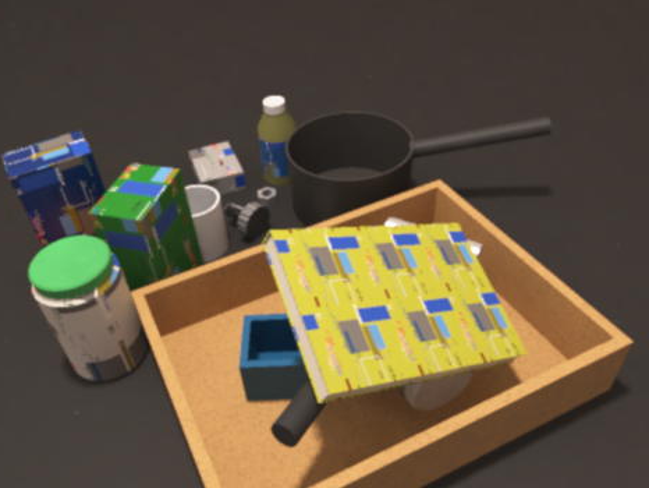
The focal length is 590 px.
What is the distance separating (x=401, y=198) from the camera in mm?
731

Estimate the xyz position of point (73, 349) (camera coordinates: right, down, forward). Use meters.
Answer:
(-0.260, 0.108, 0.591)

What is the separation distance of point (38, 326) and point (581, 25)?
3.869 feet

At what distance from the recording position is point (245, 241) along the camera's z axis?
798 mm

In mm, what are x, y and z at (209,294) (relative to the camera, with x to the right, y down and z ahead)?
(-132, 58, 669)

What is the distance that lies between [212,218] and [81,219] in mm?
158

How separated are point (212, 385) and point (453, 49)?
2.917ft

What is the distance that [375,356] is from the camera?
479mm

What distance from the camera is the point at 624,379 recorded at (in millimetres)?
610

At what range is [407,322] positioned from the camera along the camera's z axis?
51.6cm

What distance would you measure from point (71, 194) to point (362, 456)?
1.450 feet

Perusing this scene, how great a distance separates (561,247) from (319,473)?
0.43 meters

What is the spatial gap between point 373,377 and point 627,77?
89.2 centimetres

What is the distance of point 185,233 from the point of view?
69.8 centimetres

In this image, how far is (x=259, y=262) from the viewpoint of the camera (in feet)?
2.22

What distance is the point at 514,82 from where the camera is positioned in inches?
43.24

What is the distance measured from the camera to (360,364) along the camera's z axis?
46.8cm

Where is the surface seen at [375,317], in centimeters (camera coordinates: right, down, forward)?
(4.3, 6.3, 50.3)
